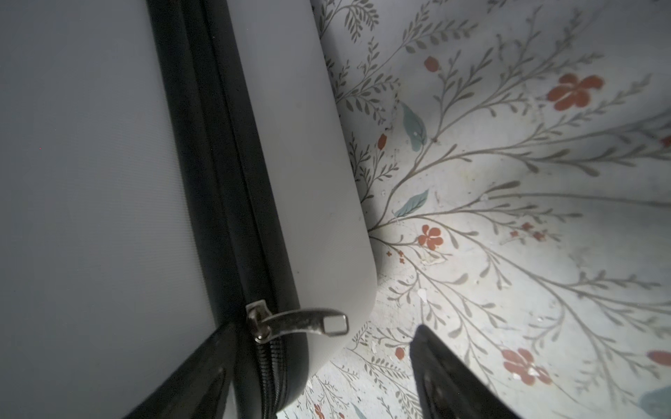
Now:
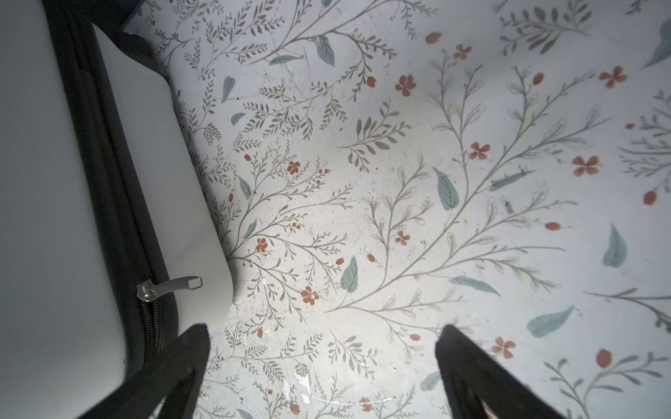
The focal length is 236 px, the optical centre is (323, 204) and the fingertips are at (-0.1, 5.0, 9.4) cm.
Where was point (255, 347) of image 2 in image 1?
[390, 366]
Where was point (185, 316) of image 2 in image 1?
[314, 363]
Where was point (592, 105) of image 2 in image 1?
out of view
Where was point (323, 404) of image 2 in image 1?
out of view
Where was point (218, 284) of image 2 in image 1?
[358, 284]
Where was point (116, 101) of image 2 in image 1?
out of view
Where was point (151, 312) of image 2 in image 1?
[268, 358]
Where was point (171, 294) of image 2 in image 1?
[300, 336]
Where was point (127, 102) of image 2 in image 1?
out of view
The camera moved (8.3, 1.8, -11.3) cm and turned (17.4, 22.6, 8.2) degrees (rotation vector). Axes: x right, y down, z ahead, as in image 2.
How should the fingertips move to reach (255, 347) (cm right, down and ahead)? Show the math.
Same point in image 1: (390, 366)
Lens distortion: small
With the camera's turn undone = (390, 366) rotated by (-17.4, -22.6, -8.2) degrees = (334, 479)
Disparity in y = 479 - 347 = 132 px
Pixels from centre = 479 - 204 = 275 px
Depth = (focal length * move down - pixels from centre * move ahead) / disparity = (236 * 1.8 - 275 * (-11.3)) / 132 = (424.8 - (-3107.5)) / 132 = 3532.3 / 132 = 26.8 cm
Right of the camera ~ -7.8 cm
Down from the camera ~ 15.3 cm
From the fingertips = (right, down, depth) - fingertips = (-7.8, 15.3, 26.8) - (-0.1, 5.0, 9.4) = (-7.7, 10.3, 17.4) cm
Between the fingers? no
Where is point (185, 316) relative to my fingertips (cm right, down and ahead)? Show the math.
Same point in image 1: (314, 363)
Lens distortion: small
With the camera's turn undone = (314, 363) rotated by (-17.4, -22.6, -8.2) degrees = (234, 533)
Disparity in y = 533 - 316 = 217 px
Pixels from centre = 533 - 204 = 329 px
Depth = (focal length * move down - pixels from centre * move ahead) / disparity = (236 * 1.8 - 329 * (-11.3)) / 217 = (424.8 - (-3717.7)) / 217 = 4142.5 / 217 = 19.1 cm
Right of the camera ~ -11.2 cm
Down from the camera ~ 8.6 cm
From the fingertips = (right, down, depth) - fingertips = (-11.2, 8.6, 19.1) - (-0.1, 5.0, 9.4) = (-11.1, 3.6, 9.7) cm
Between the fingers? no
